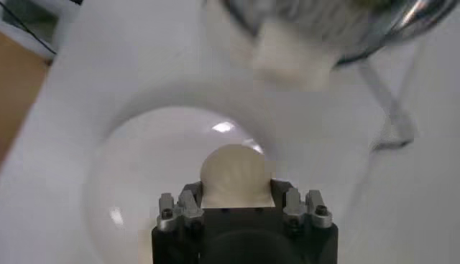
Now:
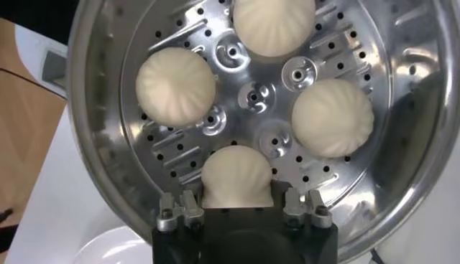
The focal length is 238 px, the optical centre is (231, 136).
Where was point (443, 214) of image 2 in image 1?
[424, 107]
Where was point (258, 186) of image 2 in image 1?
moved
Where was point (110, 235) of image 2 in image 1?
[142, 122]
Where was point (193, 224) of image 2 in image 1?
on the gripper
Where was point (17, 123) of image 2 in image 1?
out of view
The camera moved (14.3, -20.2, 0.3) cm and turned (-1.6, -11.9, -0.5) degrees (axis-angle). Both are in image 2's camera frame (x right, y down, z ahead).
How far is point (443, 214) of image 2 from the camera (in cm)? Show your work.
In image 1: (424, 107)
Lens distortion: small
With the camera's turn undone = (424, 107) rotated by (1.6, 11.9, 0.5) degrees = (526, 95)
Shift in y = 95 - 214 = -119 px
Pixels from centre = 95 - 136 = -41 px
Depth = (focal length * move down - pixels from centre * move ahead) / shift = (238 * (-20.2) - (-41) * 0.3) / (-119) = (-4807.6 - (-12.3)) / (-119) = -4795.3 / (-119) = 40.3 cm
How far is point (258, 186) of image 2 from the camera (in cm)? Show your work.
In image 1: it moved, so can't triangulate
Estimated depth: about 23.8 cm
